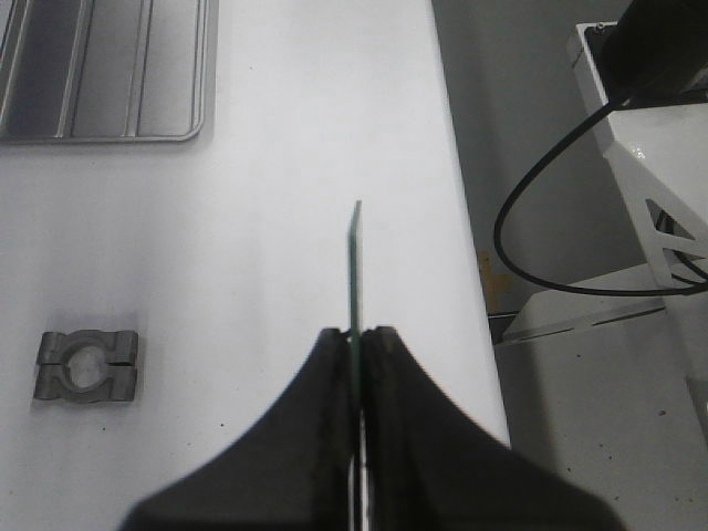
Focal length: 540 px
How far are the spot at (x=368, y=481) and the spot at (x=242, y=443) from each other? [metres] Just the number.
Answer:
0.027
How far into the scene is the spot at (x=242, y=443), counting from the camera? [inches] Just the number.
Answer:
2.9
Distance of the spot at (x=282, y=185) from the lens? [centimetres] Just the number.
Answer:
37.3
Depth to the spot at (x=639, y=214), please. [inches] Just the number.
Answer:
16.8
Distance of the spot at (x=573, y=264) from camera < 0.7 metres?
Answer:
no
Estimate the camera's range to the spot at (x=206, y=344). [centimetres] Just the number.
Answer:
32.8
